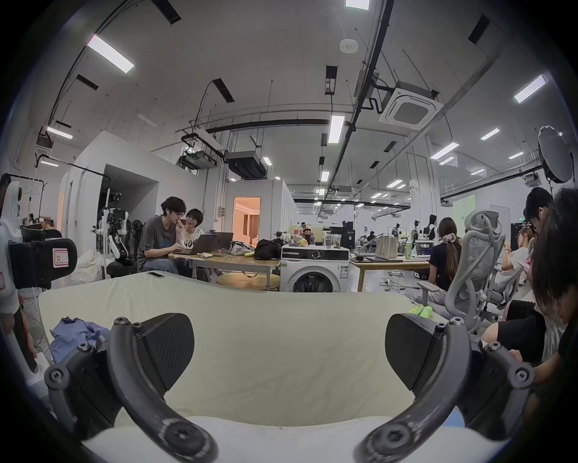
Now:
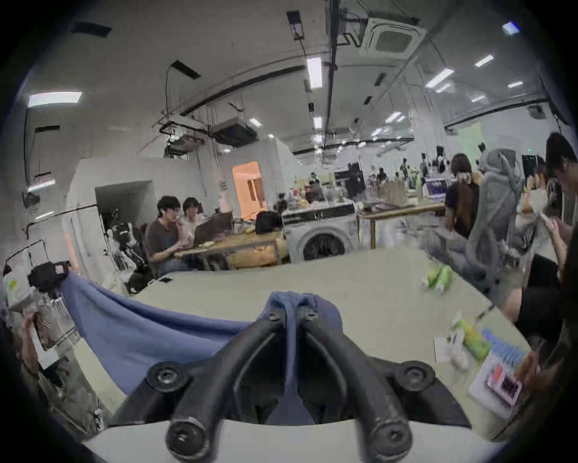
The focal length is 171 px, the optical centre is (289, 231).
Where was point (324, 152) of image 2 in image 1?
[323, 206]
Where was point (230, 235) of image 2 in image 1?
[227, 254]
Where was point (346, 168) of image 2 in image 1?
[340, 225]
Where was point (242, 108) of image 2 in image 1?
[260, 144]
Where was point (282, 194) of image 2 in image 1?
[279, 233]
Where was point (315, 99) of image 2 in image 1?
[328, 154]
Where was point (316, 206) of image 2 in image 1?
[314, 247]
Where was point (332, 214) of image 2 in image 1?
[327, 256]
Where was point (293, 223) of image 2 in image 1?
[290, 257]
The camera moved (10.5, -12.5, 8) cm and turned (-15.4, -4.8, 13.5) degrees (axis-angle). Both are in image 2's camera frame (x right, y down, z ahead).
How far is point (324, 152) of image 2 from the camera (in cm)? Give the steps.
Same point in image 1: (323, 206)
Lens distortion: too large to triangulate
Depth by eye: about 745.0 cm
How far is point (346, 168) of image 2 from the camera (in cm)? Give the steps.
Same point in image 1: (340, 225)
Lens distortion: small
Without the rotation = (340, 225) rotated by (15.4, 4.8, -13.5) degrees = (351, 162)
Parallax in y = 162 - 168 = -6 px, too small to triangulate
Depth by eye: about 754.7 cm
